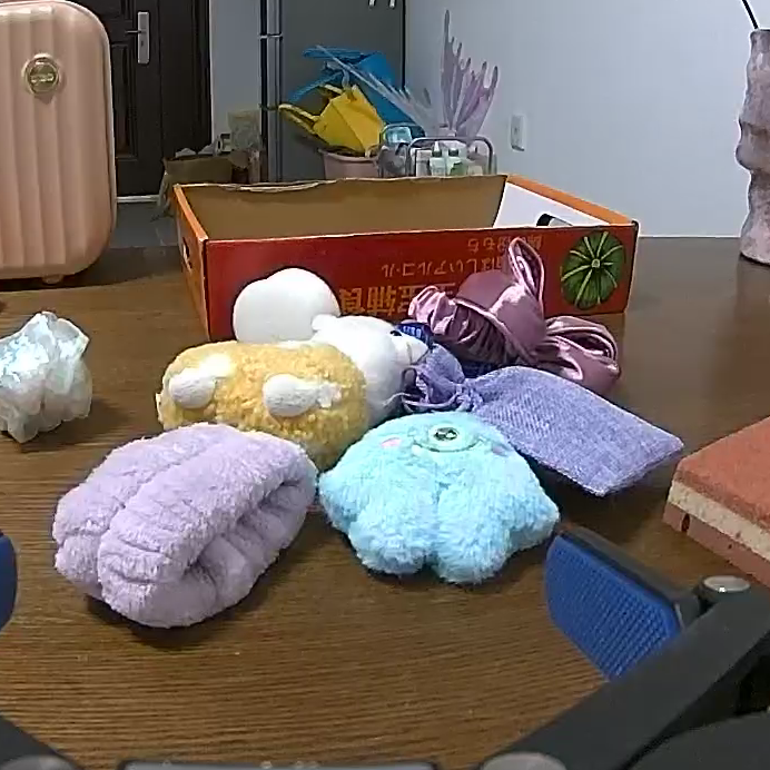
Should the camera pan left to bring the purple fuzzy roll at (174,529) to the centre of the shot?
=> yes
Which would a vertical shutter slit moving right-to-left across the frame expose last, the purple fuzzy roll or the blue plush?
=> the purple fuzzy roll
